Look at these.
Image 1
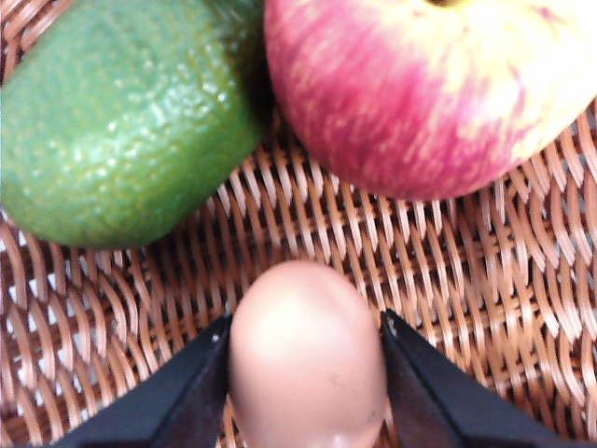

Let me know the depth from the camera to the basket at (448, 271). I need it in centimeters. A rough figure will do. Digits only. 14
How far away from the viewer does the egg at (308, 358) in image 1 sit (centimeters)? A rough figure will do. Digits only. 10
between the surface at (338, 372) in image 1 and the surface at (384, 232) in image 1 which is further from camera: surface at (384, 232) in image 1
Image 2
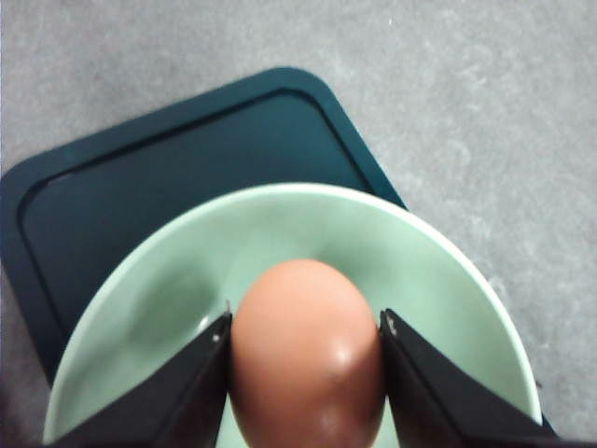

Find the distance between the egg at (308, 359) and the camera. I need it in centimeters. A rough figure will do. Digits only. 10
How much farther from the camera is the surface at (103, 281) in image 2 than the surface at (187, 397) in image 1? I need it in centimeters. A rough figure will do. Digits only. 9
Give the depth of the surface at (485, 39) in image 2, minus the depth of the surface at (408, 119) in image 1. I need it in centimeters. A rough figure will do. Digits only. 18
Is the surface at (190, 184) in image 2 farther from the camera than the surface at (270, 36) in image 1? yes
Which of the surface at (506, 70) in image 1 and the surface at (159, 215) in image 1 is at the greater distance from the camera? surface at (159, 215) in image 1
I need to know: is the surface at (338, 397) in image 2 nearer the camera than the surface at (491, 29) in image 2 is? yes
